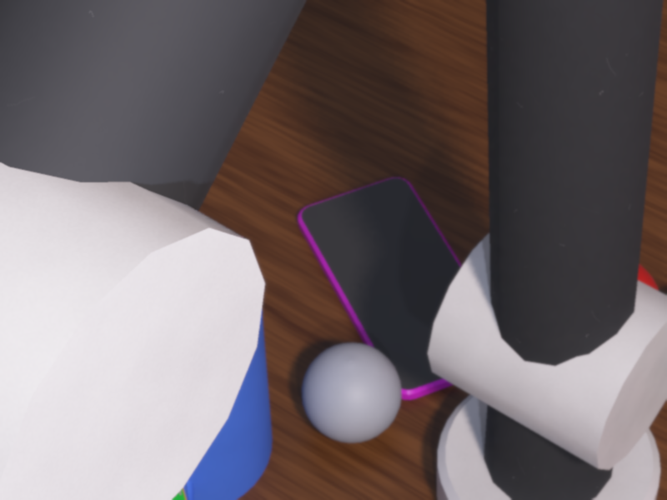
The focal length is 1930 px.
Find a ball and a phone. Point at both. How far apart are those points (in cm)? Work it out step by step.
Ball: at (351, 392), depth ≈ 101.2 cm
Phone: at (386, 272), depth ≈ 111.7 cm
Difference across the image ≈ 6.6 cm
Depth difference = 111.7 - 101.2 = 10.5 cm
Straight-line distance = √(difference across the image² + depth difference²) = √(6.6² + 10.5²) = 12.4 cm
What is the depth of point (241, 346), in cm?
45.0
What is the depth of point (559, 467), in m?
0.949
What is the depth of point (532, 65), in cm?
72.3
